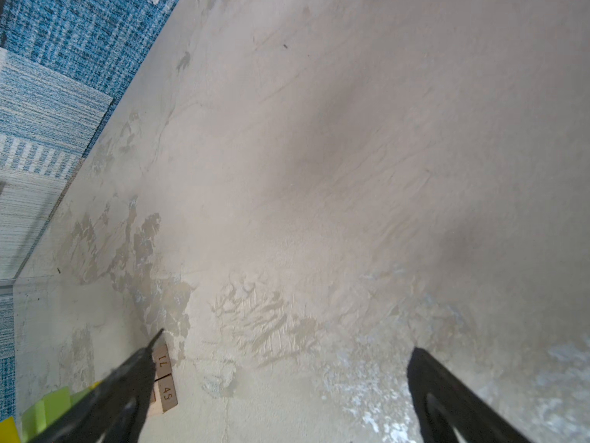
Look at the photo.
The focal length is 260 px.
point (492, 150) z-depth: 5 in
point (499, 352) z-depth: 5 in
point (221, 203) z-depth: 9 in
point (58, 16) z-depth: 11 in
point (510, 70) z-depth: 5 in
point (291, 430) z-depth: 7 in
